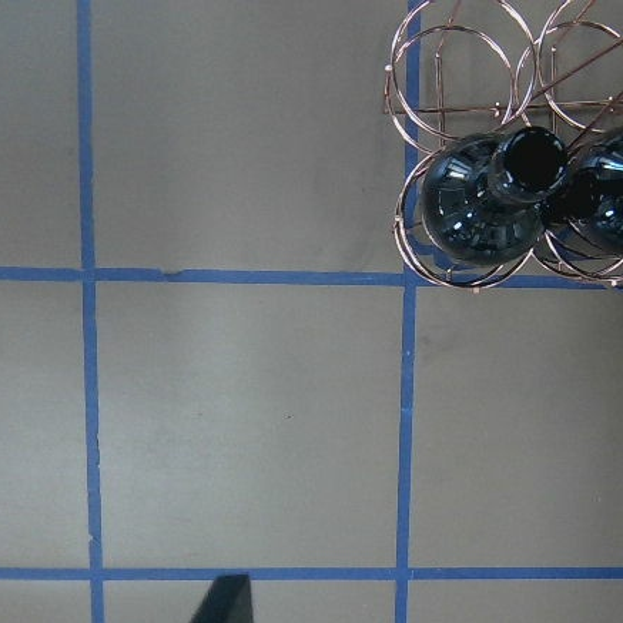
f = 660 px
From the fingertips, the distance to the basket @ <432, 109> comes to 16.2 in.
